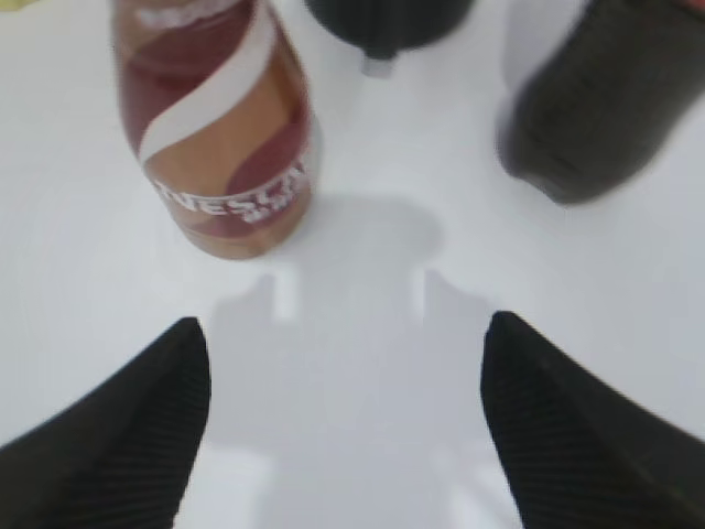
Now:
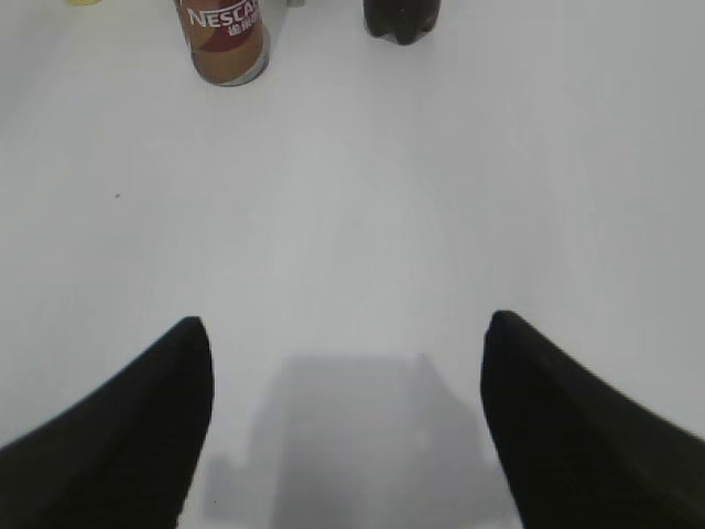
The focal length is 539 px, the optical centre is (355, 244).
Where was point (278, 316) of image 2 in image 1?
out of view
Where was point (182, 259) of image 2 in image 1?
out of view
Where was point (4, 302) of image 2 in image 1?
out of view
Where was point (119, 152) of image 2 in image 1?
out of view
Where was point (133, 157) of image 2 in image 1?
out of view
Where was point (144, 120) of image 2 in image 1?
out of view
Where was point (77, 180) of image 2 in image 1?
out of view
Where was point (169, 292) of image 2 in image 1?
out of view
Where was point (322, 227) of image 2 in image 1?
out of view
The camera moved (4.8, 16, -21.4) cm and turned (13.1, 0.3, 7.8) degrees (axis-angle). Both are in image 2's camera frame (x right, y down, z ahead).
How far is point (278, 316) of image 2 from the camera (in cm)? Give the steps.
Match in image 1: out of view, so can't triangulate
Estimated depth ≈ 24.9 cm
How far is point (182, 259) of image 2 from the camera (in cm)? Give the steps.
Match in image 1: out of view, so can't triangulate
Estimated depth ≈ 26.4 cm
